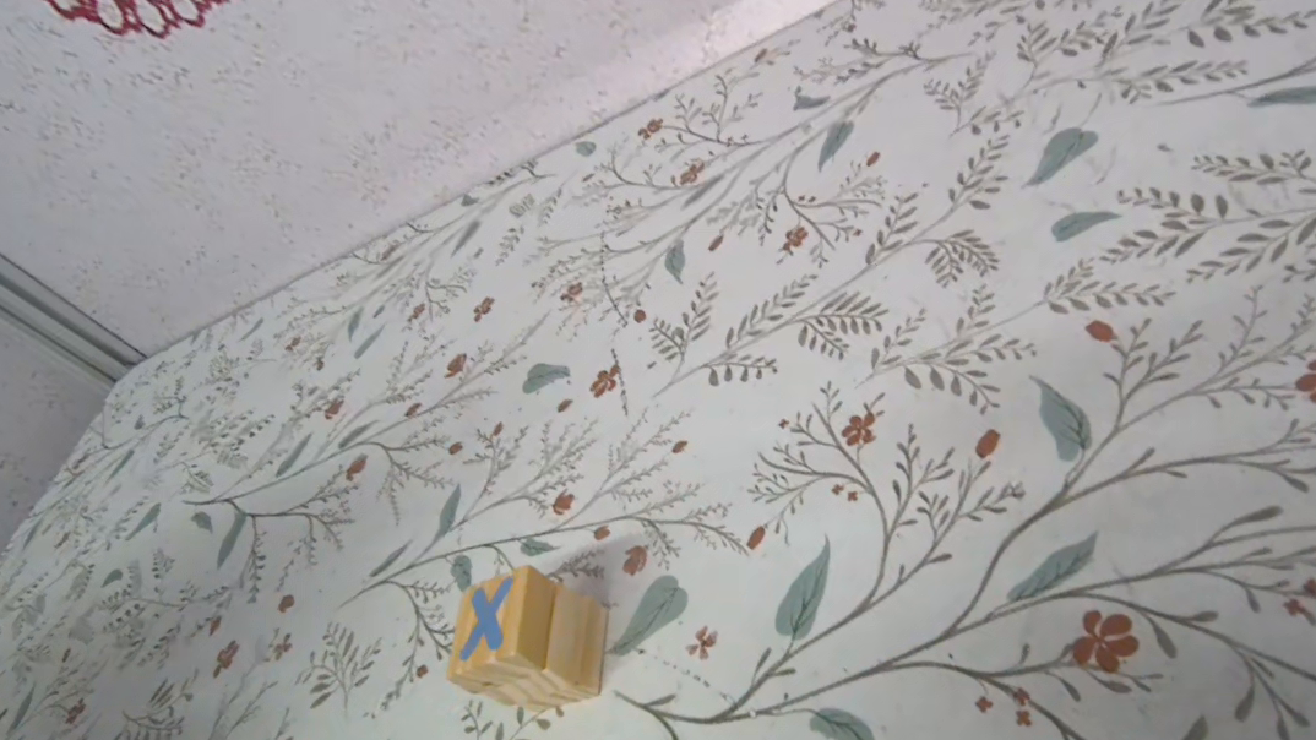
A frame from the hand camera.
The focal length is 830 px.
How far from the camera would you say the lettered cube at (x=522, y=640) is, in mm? 257 mm
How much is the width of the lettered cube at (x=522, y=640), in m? 0.051 m
